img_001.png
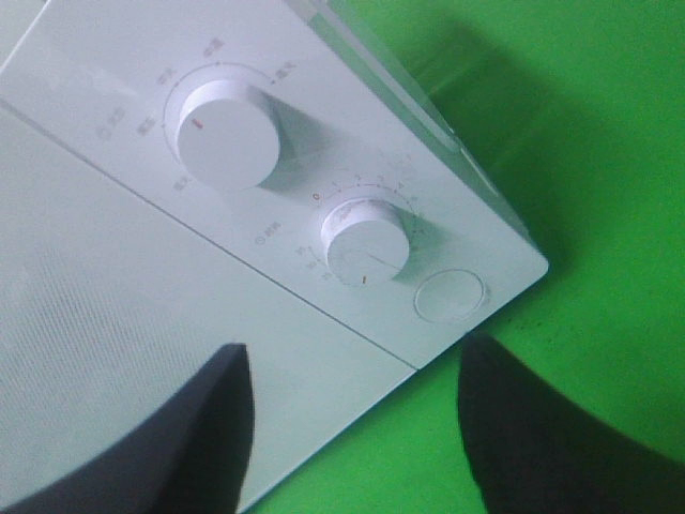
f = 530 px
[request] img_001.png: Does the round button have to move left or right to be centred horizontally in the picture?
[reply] left
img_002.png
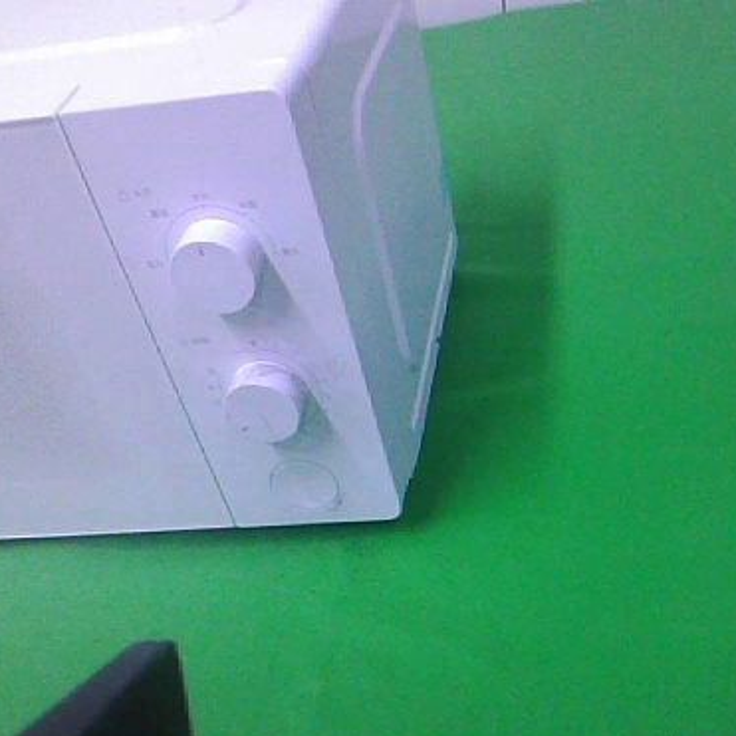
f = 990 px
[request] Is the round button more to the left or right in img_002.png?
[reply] left
